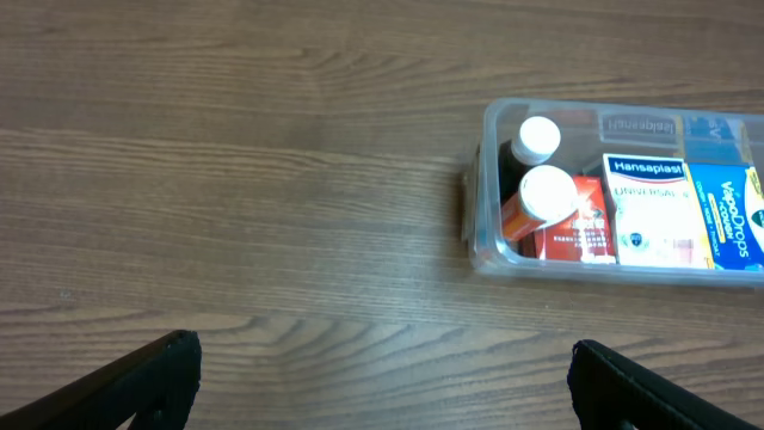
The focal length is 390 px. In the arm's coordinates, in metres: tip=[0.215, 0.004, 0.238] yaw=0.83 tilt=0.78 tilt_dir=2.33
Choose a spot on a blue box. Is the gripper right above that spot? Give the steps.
Blue box: at (728, 185)
Going straight down, the gripper lands at: (359, 348)
Error right in the image ≈ 0.345 m
Error up in the image ≈ 0.150 m
Image right, in the arm's axes = (cos(yaw), sin(yaw)) = (cos(0.83), sin(0.83)) = (0.675, 0.738)
Image up, in the arm's axes = (-sin(yaw), cos(yaw)) = (-0.738, 0.675)
Move = error right × image right + error up × image up = 0.345 × (0.675, 0.738) + 0.150 × (-0.738, 0.675) = (0.122, 0.356) m
Target = tip + move = (0.215, 0.004) + (0.122, 0.356) = (0.337, 0.360) m
Length of the move = √(0.122² + 0.356²) = 0.376 m
Lined up (within 0.02 m)? 0.376 ≥ 0.02, so no
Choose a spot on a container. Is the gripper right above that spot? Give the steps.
Container: at (698, 136)
Going straight down, the gripper lands at: (359, 348)
Error right in the image ≈ 0.282 m
Error up in the image ≈ 0.174 m
Image right, in the arm's axes = (cos(yaw), sin(yaw)) = (cos(0.83), sin(0.83)) = (0.675, 0.738)
Image up, in the arm's axes = (-sin(yaw), cos(yaw)) = (-0.738, 0.675)
Move = error right × image right + error up × image up = 0.282 × (0.675, 0.738) + 0.174 × (-0.738, 0.675) = (0.062, 0.326) m
Target = tip + move = (0.215, 0.004) + (0.062, 0.326) = (0.277, 0.330) m
Length of the move = √(0.062² + 0.326²) = 0.332 m
Lined up (within 0.02 m)? 0.332 ≥ 0.02, so no
